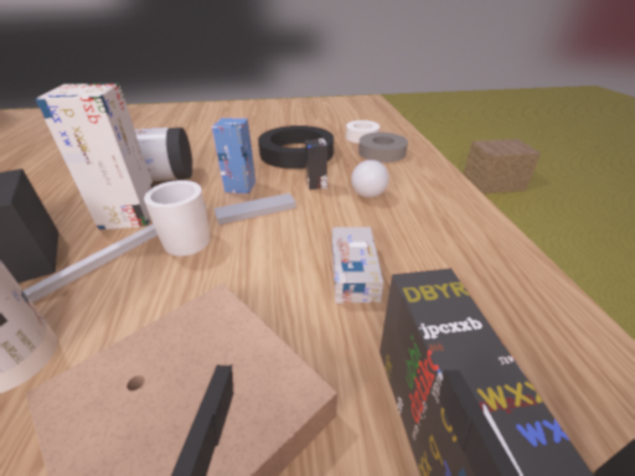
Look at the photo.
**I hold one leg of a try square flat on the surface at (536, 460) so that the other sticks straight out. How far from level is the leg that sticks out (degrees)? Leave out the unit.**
90

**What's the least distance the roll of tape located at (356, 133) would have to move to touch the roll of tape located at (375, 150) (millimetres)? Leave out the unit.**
7

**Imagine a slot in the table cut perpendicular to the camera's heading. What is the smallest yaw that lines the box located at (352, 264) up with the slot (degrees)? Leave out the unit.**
90

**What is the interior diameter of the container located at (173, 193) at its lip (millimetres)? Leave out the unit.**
38

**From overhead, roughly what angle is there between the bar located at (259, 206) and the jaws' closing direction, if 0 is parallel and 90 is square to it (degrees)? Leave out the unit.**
23

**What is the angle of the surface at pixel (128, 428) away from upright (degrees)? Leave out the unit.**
90

